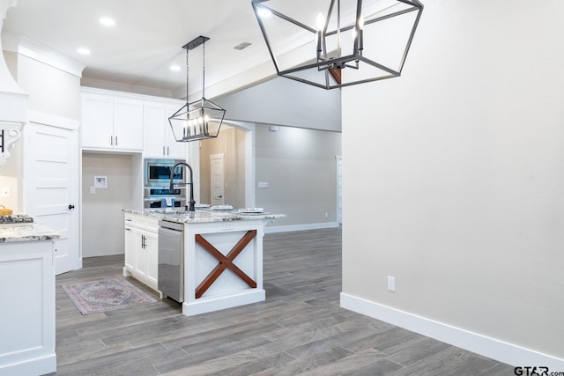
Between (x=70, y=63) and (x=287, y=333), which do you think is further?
(x=70, y=63)

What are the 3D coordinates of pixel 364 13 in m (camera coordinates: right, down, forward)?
(0.75, -1.60, 3.71)

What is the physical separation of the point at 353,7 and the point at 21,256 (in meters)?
3.40

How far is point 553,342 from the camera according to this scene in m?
2.54

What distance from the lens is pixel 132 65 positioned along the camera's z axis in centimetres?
599

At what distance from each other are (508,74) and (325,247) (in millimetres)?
5360

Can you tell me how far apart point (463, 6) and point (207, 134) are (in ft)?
9.58

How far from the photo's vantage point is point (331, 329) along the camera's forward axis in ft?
11.1

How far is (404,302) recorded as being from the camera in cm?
343

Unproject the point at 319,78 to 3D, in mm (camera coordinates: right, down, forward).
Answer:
(899, -2624, 9742)

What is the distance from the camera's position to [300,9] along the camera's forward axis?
4.01 m

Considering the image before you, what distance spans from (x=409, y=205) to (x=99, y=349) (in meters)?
2.66

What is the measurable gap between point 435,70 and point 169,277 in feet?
10.1

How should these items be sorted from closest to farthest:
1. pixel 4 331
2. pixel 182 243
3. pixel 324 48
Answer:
1. pixel 324 48
2. pixel 4 331
3. pixel 182 243

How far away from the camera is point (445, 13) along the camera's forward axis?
3117 mm

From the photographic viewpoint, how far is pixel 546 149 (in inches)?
101

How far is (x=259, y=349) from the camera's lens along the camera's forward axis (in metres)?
3.00

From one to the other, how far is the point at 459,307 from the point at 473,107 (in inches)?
58.5

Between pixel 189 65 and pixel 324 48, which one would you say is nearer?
pixel 324 48

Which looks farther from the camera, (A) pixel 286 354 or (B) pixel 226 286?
(B) pixel 226 286

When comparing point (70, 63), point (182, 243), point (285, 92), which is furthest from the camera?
point (285, 92)

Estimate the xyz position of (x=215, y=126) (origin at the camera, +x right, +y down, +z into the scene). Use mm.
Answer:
(-1705, -1581, 10398)

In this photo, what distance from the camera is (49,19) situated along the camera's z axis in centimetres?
434
